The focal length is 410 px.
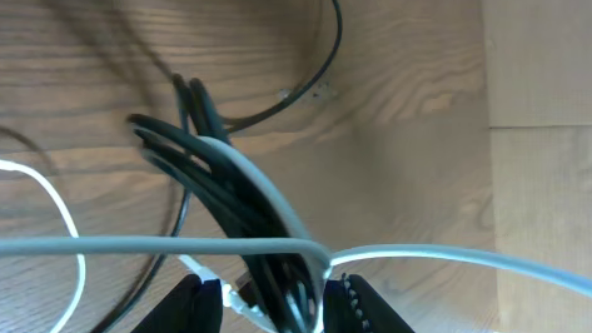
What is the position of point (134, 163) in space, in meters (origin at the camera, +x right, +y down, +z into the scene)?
(-0.101, -0.002, 0.248)

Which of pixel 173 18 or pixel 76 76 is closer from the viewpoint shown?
pixel 76 76

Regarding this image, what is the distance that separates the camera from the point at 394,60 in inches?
19.34

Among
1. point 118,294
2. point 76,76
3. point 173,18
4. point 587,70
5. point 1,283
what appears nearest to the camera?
point 1,283

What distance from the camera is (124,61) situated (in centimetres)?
24.1

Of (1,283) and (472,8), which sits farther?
(472,8)

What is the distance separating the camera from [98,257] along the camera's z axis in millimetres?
234

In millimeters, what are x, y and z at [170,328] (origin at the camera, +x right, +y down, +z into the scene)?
(-21, 27, 69)

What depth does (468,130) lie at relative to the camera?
0.679 m

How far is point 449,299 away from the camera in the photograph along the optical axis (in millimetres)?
635

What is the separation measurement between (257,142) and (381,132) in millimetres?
194

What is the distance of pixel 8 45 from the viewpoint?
0.195 metres

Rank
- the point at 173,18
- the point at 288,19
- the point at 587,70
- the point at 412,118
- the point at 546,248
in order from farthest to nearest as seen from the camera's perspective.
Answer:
the point at 546,248 > the point at 587,70 > the point at 412,118 > the point at 288,19 > the point at 173,18

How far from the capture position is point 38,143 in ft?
0.680

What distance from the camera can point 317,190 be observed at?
0.386 meters

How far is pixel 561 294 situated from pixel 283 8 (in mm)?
722

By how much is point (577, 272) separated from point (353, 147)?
547 millimetres

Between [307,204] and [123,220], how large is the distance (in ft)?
0.574

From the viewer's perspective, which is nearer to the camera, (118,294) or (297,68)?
(118,294)

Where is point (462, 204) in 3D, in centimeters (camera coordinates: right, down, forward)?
(26.5, 6.1, 66.6)

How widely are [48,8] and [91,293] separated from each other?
0.162m

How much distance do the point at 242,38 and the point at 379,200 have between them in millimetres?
253

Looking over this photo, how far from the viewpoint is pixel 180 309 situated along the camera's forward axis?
75mm
